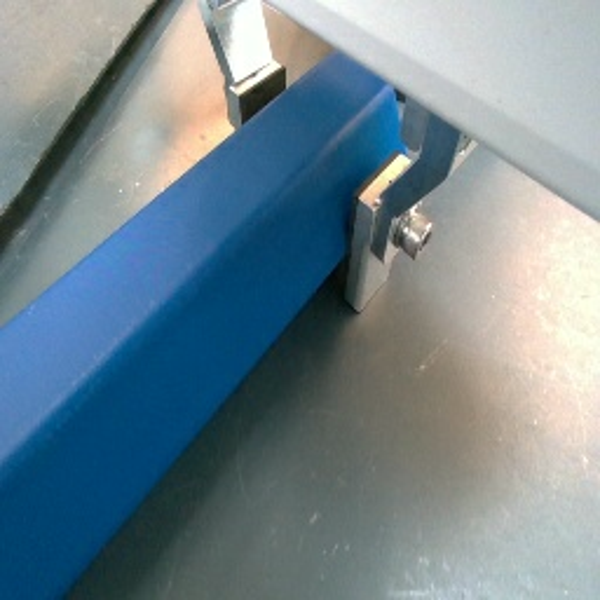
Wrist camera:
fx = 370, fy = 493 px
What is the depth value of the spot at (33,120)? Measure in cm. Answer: about 16.7 cm
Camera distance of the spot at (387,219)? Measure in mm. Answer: about 119 mm
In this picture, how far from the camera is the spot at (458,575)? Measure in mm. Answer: about 97 mm
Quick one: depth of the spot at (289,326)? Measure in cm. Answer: about 13.3 cm
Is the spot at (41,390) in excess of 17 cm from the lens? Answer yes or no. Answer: no
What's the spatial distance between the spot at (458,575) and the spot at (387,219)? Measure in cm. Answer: about 8.0 cm
